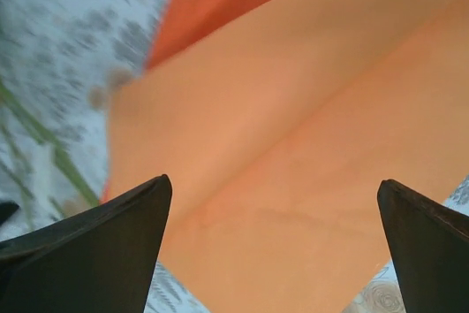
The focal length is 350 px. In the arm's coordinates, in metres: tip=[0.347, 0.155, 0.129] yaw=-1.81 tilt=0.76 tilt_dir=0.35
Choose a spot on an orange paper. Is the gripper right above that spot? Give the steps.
Orange paper: at (394, 65)
Where the gripper would land: (356, 129)
Offset right in the picture ≈ 0.024 m
Offset up in the picture ≈ 0.047 m
Picture right, in the arm's axes = (cos(yaw), sin(yaw)) = (cos(-1.81), sin(-1.81)) = (-0.237, -0.972)
Picture up, in the arm's axes = (-sin(yaw), cos(yaw)) = (0.972, -0.237)
Move = offset right × picture right + offset up × picture up = 0.024 × (-0.237, -0.972) + 0.047 × (0.972, -0.237) = (0.040, -0.034) m
Target = tip + move = (0.347, 0.155) + (0.040, -0.034) = (0.387, 0.121) m
Distance to move = √(0.040² + (-0.034)²) = 0.052 m
Lined up (within 0.02 m)? 0.052 ≥ 0.02, so no
